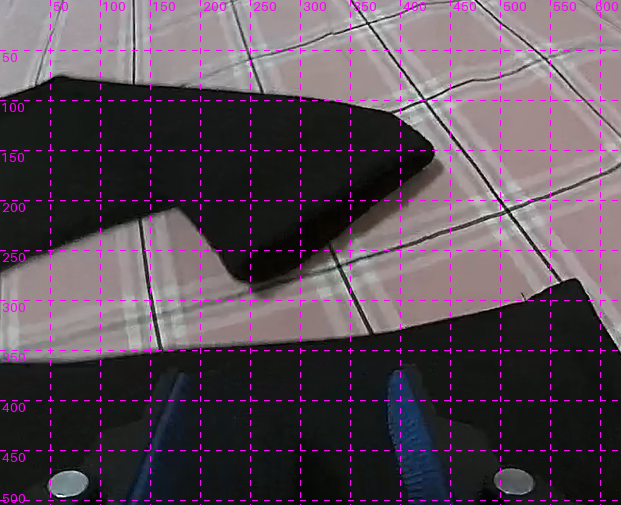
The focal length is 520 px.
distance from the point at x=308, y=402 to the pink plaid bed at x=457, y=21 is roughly 25.6 cm
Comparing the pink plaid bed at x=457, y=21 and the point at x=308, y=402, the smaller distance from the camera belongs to the point at x=308, y=402.
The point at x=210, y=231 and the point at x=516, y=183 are 13.6 cm apart.
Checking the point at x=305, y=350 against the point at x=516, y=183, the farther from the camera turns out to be the point at x=516, y=183.
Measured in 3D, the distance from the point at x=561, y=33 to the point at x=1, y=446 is 37.5 cm.
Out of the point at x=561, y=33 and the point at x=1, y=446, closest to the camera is the point at x=1, y=446.
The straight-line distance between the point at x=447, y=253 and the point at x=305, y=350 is 6.8 cm.
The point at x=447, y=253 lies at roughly 20.5 cm from the camera.
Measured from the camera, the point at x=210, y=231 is 22.1 cm away.
